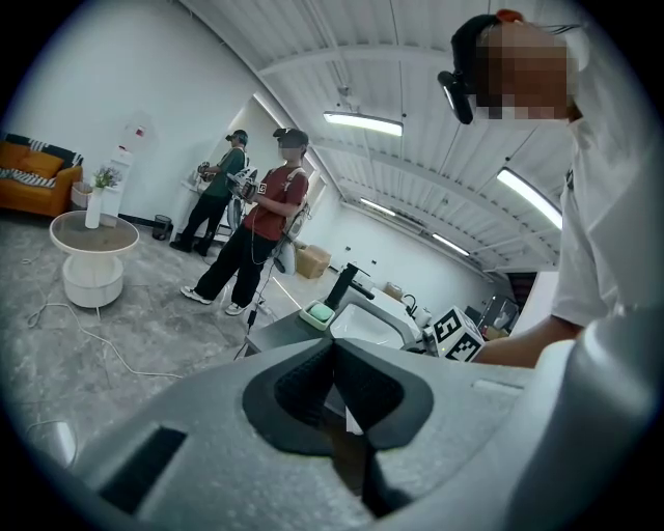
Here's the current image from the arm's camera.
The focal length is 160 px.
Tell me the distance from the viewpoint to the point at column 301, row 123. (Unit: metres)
2.58

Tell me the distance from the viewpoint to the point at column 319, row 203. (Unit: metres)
5.15

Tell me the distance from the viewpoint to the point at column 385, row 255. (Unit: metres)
4.81

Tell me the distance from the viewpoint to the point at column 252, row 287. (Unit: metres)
1.24

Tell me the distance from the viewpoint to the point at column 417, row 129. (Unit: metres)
1.65

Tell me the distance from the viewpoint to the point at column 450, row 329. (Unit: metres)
0.21

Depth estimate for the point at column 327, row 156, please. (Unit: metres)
3.75

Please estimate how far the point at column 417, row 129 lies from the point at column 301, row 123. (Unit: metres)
2.29

